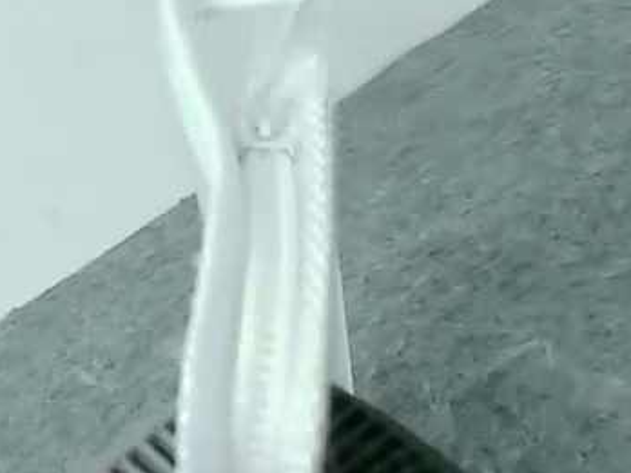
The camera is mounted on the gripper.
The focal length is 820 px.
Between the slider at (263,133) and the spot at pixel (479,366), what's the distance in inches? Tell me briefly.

Around 9.6 in, point to point.

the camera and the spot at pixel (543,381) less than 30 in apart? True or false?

True.

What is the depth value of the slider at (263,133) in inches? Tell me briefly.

Around 4.9 in.

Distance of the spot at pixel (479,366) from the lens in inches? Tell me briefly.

13.6 in from the camera.

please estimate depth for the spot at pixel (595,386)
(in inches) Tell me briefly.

Looks like 12.3 in.

